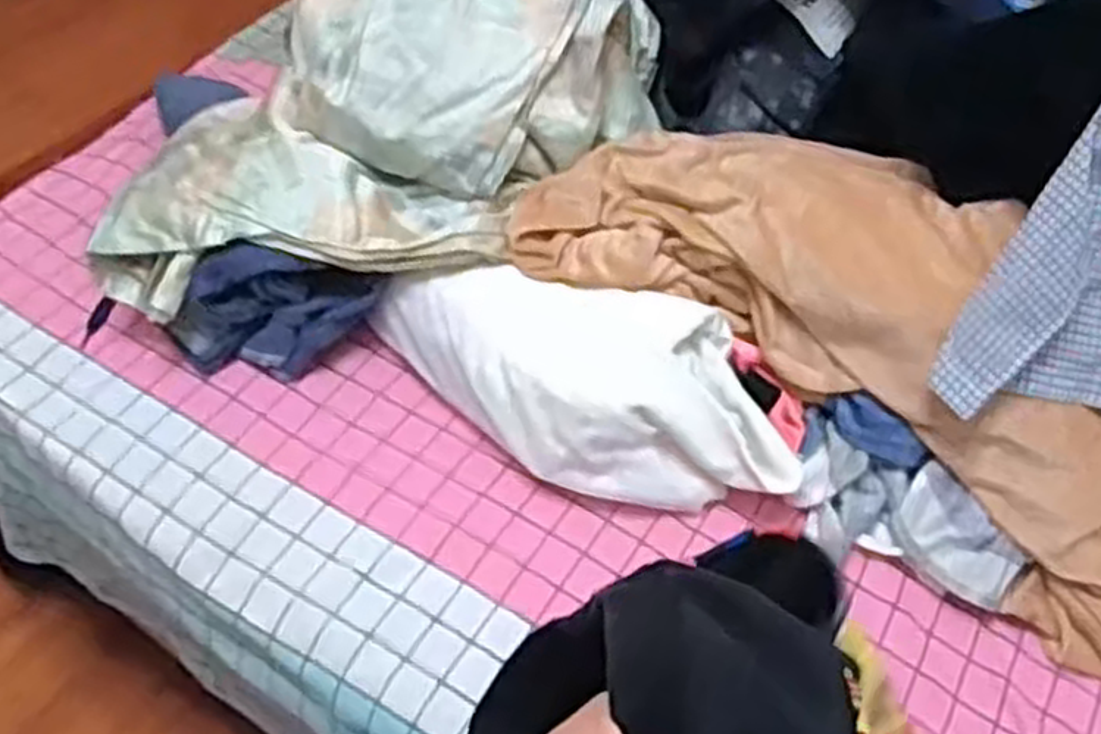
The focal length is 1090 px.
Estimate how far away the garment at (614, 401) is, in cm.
80.1
